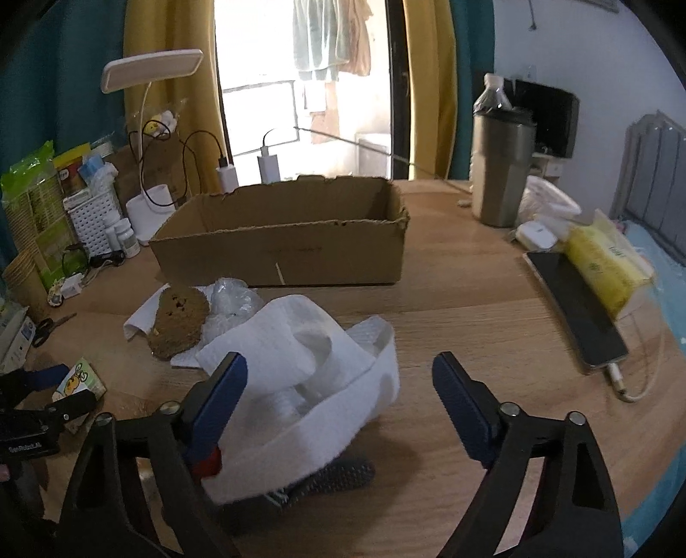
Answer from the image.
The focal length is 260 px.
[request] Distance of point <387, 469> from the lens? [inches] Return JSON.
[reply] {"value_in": 4.8}
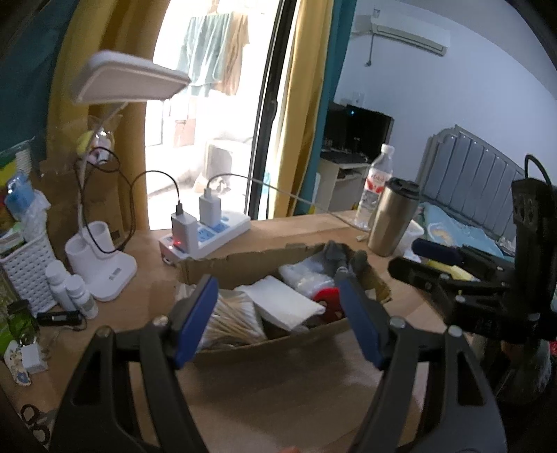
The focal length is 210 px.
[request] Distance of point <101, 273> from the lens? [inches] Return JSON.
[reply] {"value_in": 9.6}
